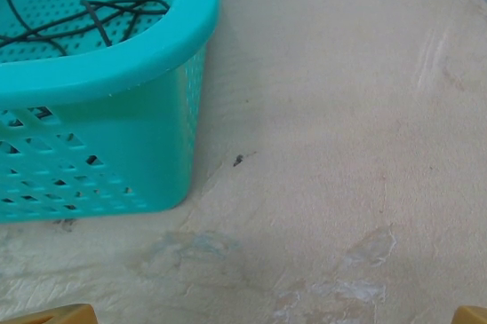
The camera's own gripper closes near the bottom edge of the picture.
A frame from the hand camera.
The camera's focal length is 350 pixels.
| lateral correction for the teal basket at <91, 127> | Left. |
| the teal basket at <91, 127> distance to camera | 10.7 cm. |
